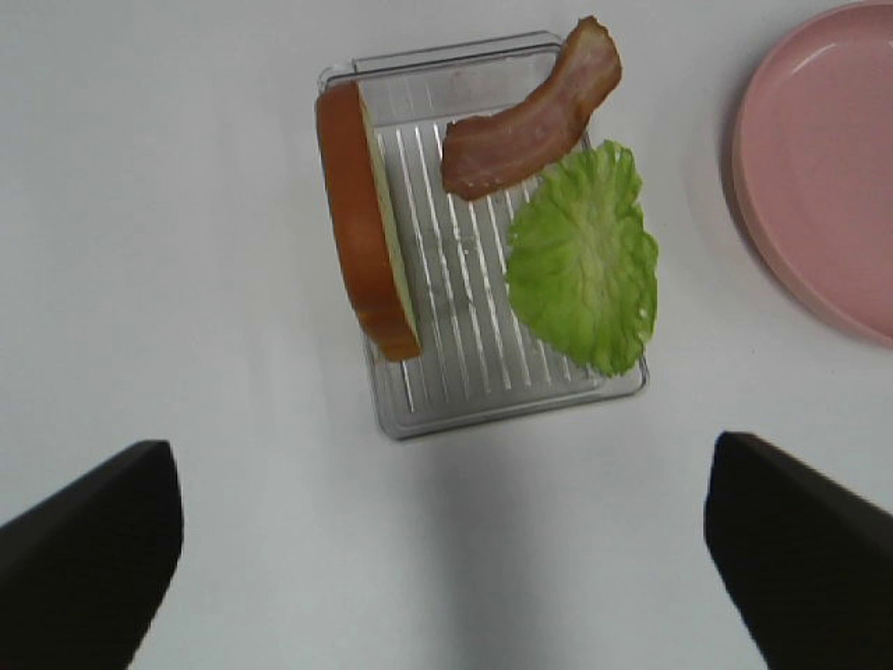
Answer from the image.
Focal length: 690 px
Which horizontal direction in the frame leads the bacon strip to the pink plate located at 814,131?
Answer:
Right.
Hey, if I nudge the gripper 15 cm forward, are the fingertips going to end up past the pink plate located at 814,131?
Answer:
No.
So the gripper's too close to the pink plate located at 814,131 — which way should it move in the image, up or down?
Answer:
Down.
